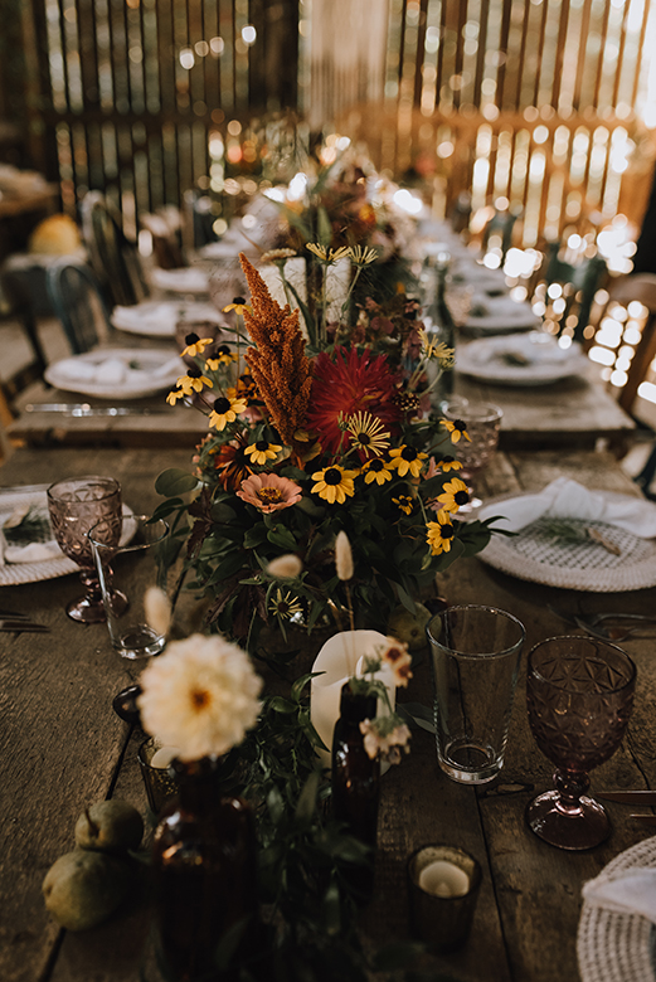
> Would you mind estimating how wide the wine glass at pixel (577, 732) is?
About 7.7cm across.
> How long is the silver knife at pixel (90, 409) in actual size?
Somewhere around 23.0cm.
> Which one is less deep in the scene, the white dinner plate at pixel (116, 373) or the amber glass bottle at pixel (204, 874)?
Looks like the amber glass bottle.
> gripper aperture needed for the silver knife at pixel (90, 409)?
Just about 1.7cm.
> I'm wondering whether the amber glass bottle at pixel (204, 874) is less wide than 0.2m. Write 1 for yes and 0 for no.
1
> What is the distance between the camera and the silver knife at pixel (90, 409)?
The depth is 193.0cm.
